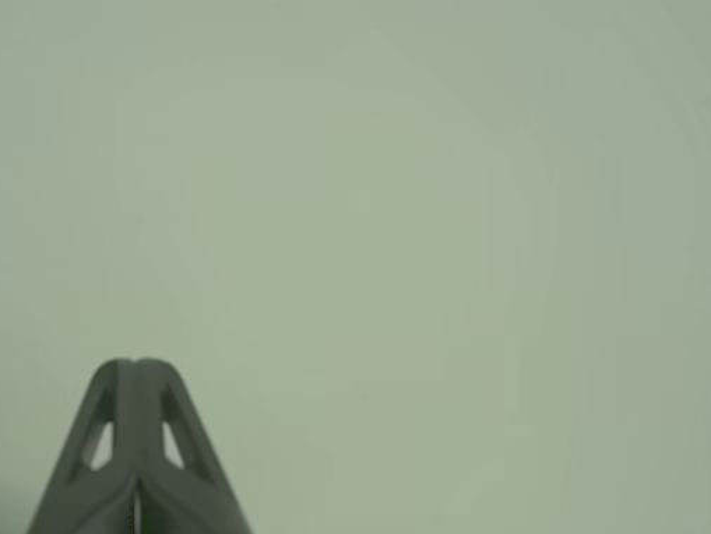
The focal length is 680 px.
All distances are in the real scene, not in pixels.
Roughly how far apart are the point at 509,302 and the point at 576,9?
0.738 ft

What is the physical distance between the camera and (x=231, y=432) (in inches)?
26.08

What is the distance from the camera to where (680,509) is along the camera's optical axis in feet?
2.452

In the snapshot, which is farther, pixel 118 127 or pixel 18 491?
pixel 18 491

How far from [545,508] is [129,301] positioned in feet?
1.526

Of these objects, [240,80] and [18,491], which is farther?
[18,491]

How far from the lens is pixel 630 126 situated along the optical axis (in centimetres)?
55.1

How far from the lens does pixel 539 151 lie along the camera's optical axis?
55.4 centimetres

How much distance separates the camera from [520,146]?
550 mm

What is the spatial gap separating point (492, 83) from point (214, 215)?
21.9cm

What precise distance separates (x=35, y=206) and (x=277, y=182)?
0.199m

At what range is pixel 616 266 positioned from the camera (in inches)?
23.89

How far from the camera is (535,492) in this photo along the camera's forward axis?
2.382 ft

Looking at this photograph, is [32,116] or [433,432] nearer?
[32,116]

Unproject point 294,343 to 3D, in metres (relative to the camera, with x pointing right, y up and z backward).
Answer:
(-0.052, -0.068, -0.620)

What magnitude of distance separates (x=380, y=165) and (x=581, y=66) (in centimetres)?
14.3

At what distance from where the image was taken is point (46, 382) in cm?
61.5

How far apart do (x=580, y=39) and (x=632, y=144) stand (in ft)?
0.291

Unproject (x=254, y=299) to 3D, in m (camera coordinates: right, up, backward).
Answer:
(-0.084, -0.028, -0.594)

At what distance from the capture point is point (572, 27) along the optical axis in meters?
0.513

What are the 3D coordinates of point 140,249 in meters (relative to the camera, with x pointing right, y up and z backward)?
(-0.175, 0.017, -0.557)
